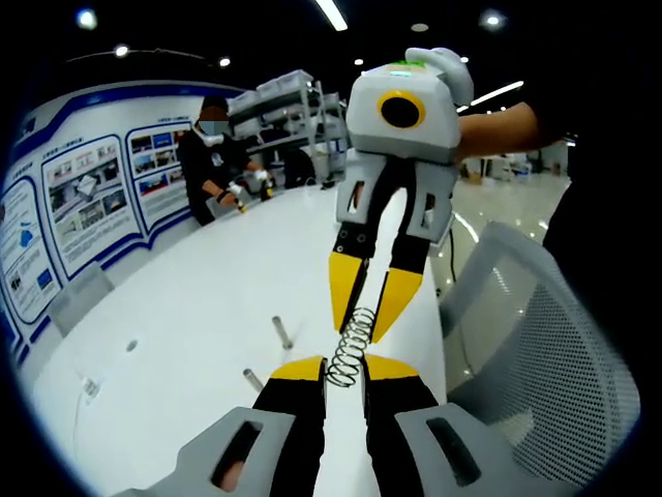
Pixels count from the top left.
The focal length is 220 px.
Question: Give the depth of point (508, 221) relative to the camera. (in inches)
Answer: About 92.7 inches.

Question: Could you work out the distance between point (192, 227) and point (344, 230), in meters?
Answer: About 2.656 meters.

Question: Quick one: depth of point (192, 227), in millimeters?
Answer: About 2157 millimeters.

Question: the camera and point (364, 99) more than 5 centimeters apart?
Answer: Yes.

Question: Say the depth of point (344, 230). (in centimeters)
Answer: About 13.9 centimeters.

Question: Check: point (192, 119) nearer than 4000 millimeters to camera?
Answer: Yes.

